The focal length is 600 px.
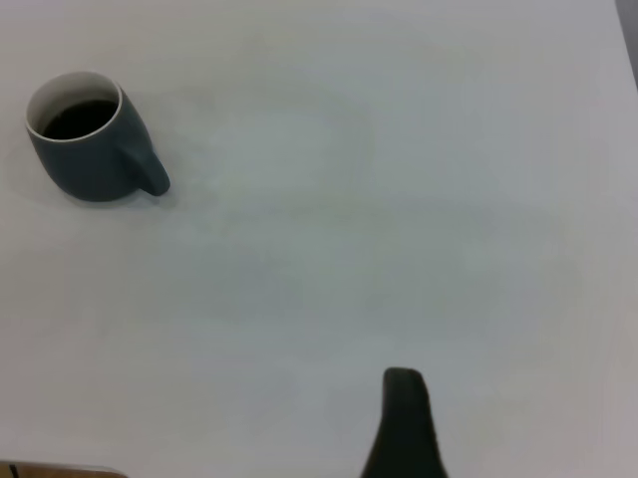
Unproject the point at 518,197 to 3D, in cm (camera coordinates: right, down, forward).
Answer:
(19.3, -4.4, 57.3)

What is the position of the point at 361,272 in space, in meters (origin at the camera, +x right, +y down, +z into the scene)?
(0.042, 0.025, 0.532)

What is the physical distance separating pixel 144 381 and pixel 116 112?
23.5 cm

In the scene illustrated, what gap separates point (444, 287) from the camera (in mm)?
526

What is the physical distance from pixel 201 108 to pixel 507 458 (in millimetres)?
429

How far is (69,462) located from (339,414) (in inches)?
7.98

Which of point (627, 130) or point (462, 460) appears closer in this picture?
point (462, 460)

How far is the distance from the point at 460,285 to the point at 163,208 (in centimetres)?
27.6

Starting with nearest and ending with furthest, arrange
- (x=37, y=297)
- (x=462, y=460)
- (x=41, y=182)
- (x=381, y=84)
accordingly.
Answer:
(x=462, y=460), (x=37, y=297), (x=41, y=182), (x=381, y=84)

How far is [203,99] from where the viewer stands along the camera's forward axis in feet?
2.056

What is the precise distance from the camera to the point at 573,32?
0.685m

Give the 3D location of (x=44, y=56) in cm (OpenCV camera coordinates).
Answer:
(-28.6, -20.1, 65.2)

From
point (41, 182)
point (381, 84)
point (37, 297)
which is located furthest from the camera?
point (381, 84)

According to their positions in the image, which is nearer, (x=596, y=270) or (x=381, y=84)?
(x=596, y=270)

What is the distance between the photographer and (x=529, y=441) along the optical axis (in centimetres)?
46.3

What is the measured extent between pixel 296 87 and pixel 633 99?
35.1 centimetres

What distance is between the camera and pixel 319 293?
521mm

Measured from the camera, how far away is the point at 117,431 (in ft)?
1.515

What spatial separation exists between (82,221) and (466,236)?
13.69 inches

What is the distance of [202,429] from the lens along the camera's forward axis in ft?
1.520

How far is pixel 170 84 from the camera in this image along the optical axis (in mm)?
636

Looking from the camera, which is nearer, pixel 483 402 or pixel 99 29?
pixel 483 402

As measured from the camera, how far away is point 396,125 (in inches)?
24.17
